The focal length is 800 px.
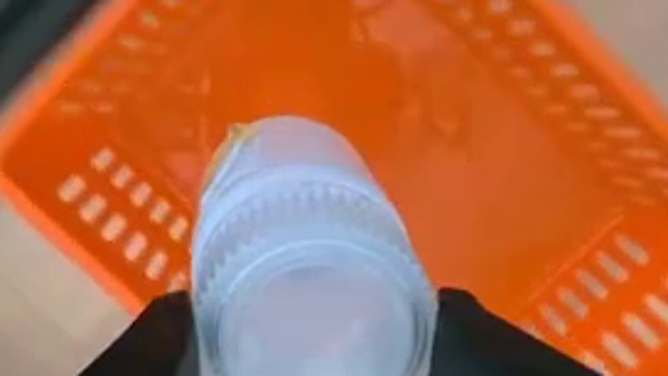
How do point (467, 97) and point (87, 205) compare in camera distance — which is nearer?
point (87, 205)

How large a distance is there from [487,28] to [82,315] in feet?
0.470

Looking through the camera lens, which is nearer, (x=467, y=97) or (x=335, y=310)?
(x=335, y=310)

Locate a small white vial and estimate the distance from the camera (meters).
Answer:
(310,283), 0.102 meters

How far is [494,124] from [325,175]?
12.3 centimetres

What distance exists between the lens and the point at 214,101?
0.221 metres

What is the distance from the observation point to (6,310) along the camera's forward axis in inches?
9.26

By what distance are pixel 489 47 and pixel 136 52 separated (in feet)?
0.298

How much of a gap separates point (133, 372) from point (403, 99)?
0.157m

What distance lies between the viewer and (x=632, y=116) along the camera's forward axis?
0.178 meters

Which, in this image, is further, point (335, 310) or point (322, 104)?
point (322, 104)

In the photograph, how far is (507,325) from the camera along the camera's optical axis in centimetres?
9.5

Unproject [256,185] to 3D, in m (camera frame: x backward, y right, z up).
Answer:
(-0.114, -0.011, 0.000)

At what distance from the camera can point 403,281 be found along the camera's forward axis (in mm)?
104

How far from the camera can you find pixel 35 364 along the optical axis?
0.240 metres

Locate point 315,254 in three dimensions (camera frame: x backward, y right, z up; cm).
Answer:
(-10.2, -0.3, -0.8)

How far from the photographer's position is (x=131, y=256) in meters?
0.186

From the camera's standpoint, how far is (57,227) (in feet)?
0.555
